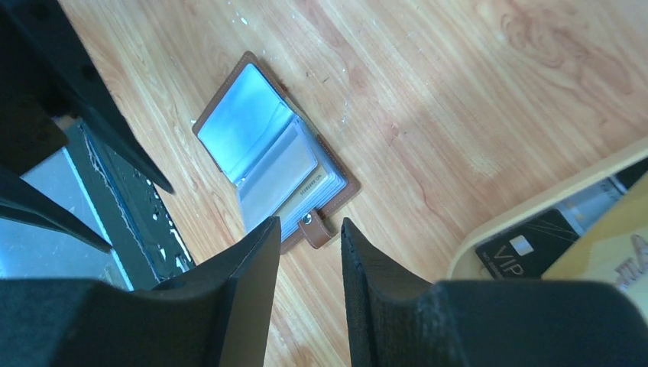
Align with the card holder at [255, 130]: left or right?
Left, I think.

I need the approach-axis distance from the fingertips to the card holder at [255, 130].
Still 14.2cm.

